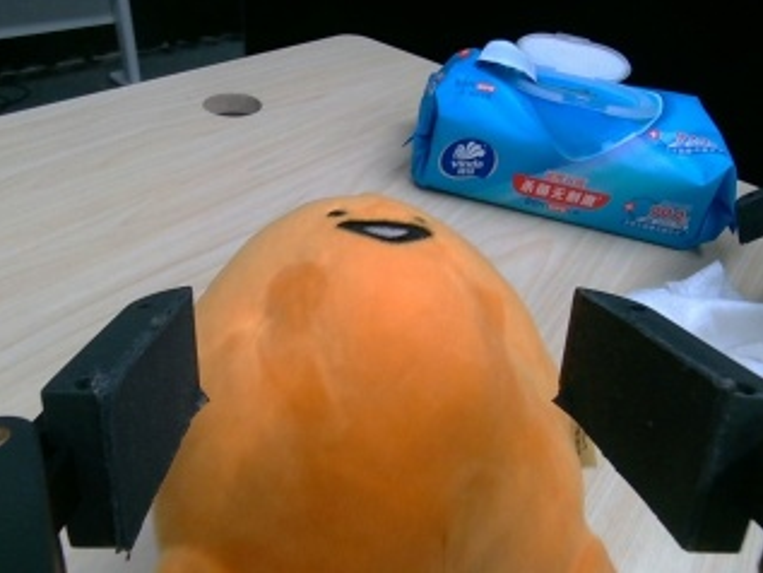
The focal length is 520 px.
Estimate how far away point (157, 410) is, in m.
0.078
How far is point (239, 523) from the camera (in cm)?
9.8
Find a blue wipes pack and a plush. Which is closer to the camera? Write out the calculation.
Blue wipes pack: at (545, 140), depth ≈ 32.5 cm
Plush: at (379, 458), depth ≈ 9.5 cm
Depths: 9.5 < 32.5
Closer to the camera: plush
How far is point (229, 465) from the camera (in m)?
0.099
